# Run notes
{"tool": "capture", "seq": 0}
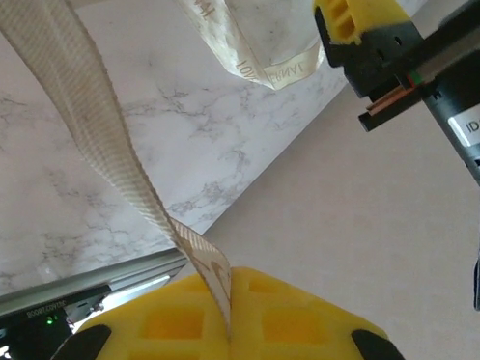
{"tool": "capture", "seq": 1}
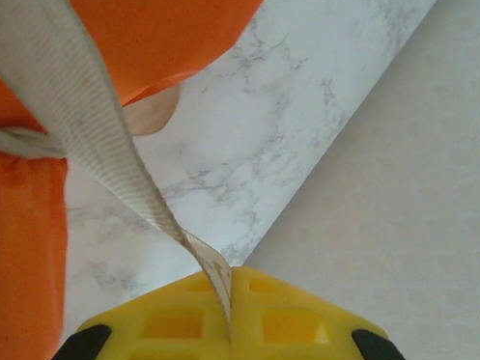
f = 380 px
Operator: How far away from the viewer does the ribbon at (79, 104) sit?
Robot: about 3.3 inches
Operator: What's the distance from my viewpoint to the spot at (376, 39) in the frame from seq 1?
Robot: about 16.6 inches
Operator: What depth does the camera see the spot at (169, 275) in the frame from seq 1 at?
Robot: about 15.1 inches
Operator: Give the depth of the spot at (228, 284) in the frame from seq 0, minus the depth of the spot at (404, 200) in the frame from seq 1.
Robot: -19.2 inches
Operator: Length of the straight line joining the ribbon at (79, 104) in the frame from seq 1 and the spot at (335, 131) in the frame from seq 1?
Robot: about 19.1 inches
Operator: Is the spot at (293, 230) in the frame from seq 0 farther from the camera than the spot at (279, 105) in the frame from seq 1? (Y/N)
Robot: Y
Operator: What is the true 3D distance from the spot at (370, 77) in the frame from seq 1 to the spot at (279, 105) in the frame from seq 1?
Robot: about 9.1 inches
